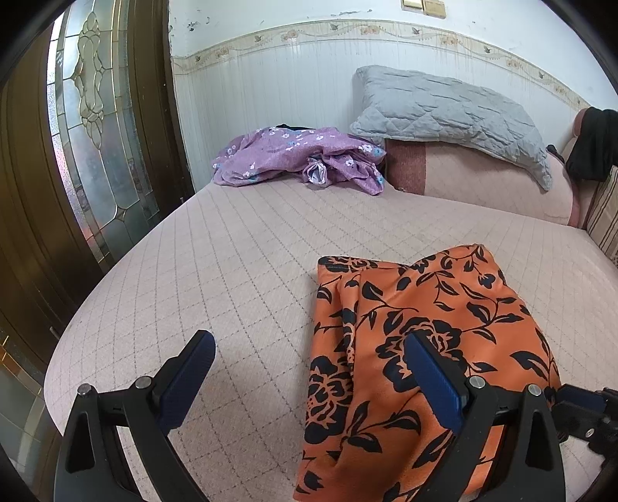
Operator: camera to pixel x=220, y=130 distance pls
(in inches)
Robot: 35.0in
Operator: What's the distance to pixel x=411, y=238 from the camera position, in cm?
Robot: 37.0cm
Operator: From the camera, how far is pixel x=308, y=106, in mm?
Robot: 759mm
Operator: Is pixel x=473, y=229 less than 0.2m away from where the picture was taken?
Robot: no
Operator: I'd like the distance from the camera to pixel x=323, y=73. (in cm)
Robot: 65.9cm
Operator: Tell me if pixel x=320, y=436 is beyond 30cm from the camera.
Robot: no
